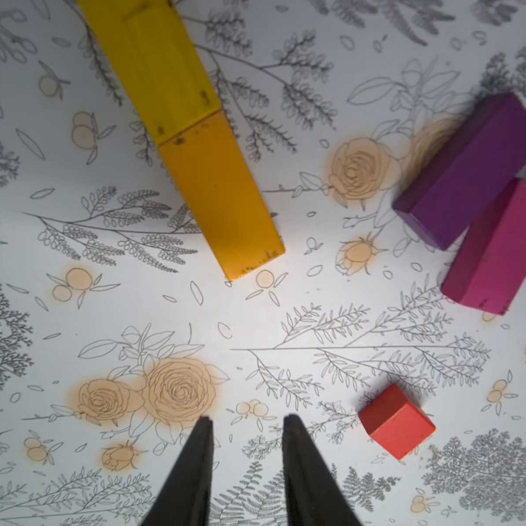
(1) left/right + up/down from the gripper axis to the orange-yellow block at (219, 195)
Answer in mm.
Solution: 10 mm to the left, 56 mm up
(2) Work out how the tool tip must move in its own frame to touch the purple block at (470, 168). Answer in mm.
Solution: 97 mm to the right, 64 mm up, 68 mm forward
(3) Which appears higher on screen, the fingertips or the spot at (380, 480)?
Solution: the fingertips
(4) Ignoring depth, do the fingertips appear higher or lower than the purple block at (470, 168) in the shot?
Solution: lower
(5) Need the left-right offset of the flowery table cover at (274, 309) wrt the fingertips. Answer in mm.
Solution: 16 mm to the right
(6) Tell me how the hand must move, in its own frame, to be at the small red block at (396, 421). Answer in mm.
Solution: 86 mm to the right, 63 mm down, 49 mm forward
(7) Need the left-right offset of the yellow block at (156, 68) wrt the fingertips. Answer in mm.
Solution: 32 mm to the left
